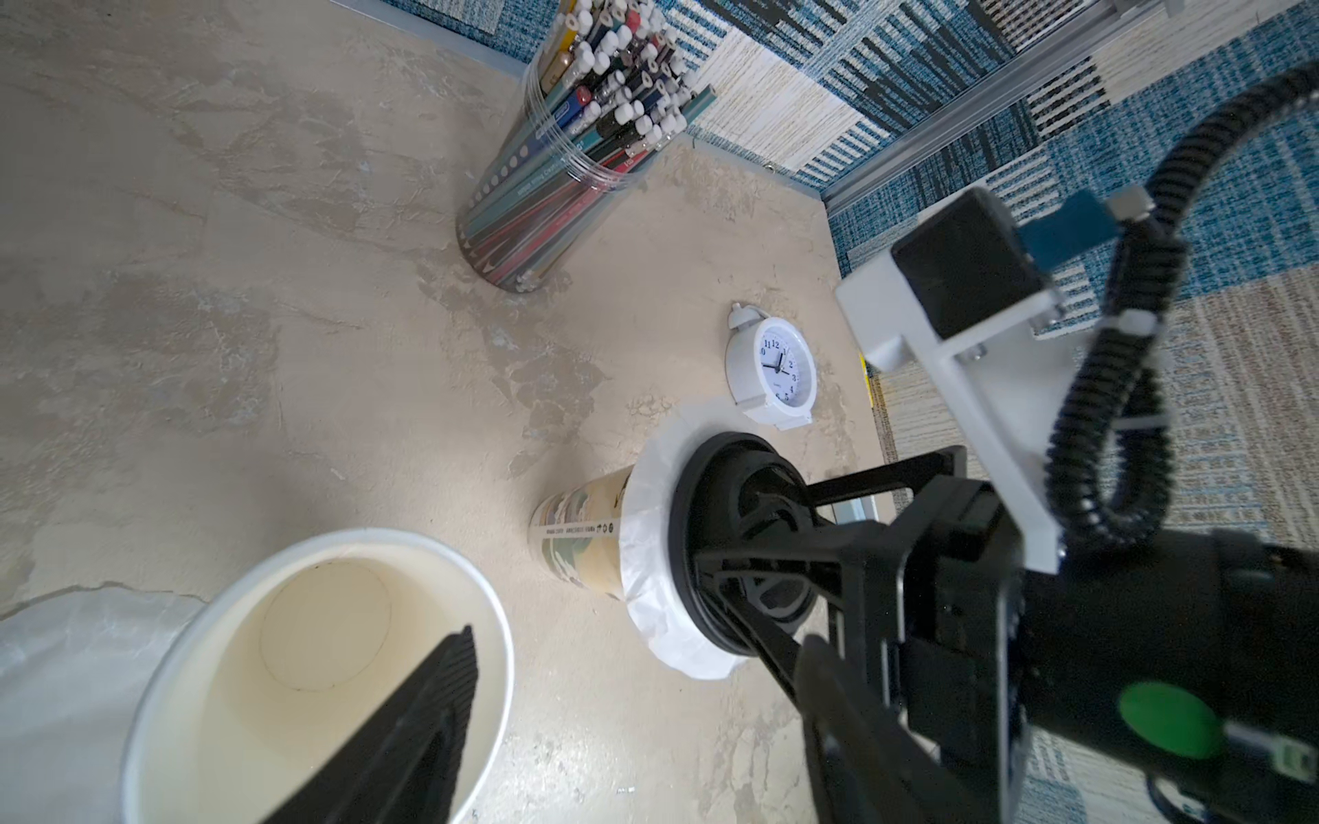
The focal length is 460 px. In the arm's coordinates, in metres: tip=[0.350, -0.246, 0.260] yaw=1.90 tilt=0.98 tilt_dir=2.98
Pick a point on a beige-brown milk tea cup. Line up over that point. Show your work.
Beige-brown milk tea cup: pixel (582, 531)
Where the gripper would land: (511, 633)
Offset right in the image ~ 0.067 m
Offset up in the image ~ 0.039 m
Image right, in the arm's axes = (cos(yaw), sin(yaw)) = (cos(1.90), sin(1.90)) = (-0.323, 0.946)
Image up, in the arm's axes = (-sin(yaw), cos(yaw)) = (-0.946, -0.323)
Move = offset right * image right + offset up * image up = 0.067 * (-0.323, 0.946) + 0.039 * (-0.946, -0.323) = (-0.059, 0.051) m
Target = tip + move = (0.350, -0.246) + (-0.059, 0.051) = (0.291, -0.195) m
Distance to move = sqrt((-0.059)**2 + 0.051**2) = 0.078 m
Already lined up (within 0.02 m)? 0.078 >= 0.02, so no
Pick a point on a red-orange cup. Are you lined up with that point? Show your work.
Red-orange cup: pixel (314, 678)
Where the gripper would land: (511, 633)
Offset right in the image ~ -0.041 m
Offset up in the image ~ -0.030 m
Image right, in the arm's axes = (cos(yaw), sin(yaw)) = (cos(1.90), sin(1.90)) = (-0.323, 0.946)
Image up, in the arm's axes = (-sin(yaw), cos(yaw)) = (-0.946, -0.323)
Move = offset right * image right + offset up * image up = -0.041 * (-0.323, 0.946) + (-0.030) * (-0.946, -0.323) = (0.042, -0.029) m
Target = tip + move = (0.350, -0.246) + (0.042, -0.029) = (0.392, -0.275) m
Distance to move = sqrt(0.042**2 + (-0.029)**2) = 0.051 m
Lined up (within 0.02 m)? 0.051 >= 0.02, so no
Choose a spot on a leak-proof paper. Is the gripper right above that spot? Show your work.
Leak-proof paper: pixel (645, 514)
Where the gripper would land: (511, 633)
Offset right in the image ~ 0.056 m
Offset up in the image ~ 0.039 m
Image right, in the arm's axes = (cos(yaw), sin(yaw)) = (cos(1.90), sin(1.90)) = (-0.323, 0.946)
Image up, in the arm's axes = (-sin(yaw), cos(yaw)) = (-0.946, -0.323)
Move = offset right * image right + offset up * image up = 0.056 * (-0.323, 0.946) + 0.039 * (-0.946, -0.323) = (-0.055, 0.040) m
Target = tip + move = (0.350, -0.246) + (-0.055, 0.040) = (0.295, -0.206) m
Distance to move = sqrt((-0.055)**2 + 0.040**2) = 0.068 m
Lined up (within 0.02 m)? 0.068 >= 0.02, so no
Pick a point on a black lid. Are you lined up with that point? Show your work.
Black lid: pixel (714, 498)
Where the gripper would land: (511, 633)
Offset right in the image ~ 0.081 m
Offset up in the image ~ 0.045 m
Image right, in the arm's axes = (cos(yaw), sin(yaw)) = (cos(1.90), sin(1.90)) = (-0.323, 0.946)
Image up, in the arm's axes = (-sin(yaw), cos(yaw)) = (-0.946, -0.323)
Move = offset right * image right + offset up * image up = 0.081 * (-0.323, 0.946) + 0.045 * (-0.946, -0.323) = (-0.069, 0.062) m
Target = tip + move = (0.350, -0.246) + (-0.069, 0.062) = (0.281, -0.184) m
Distance to move = sqrt((-0.069)**2 + 0.062**2) = 0.093 m
Lined up (within 0.02 m)? 0.093 >= 0.02, so no
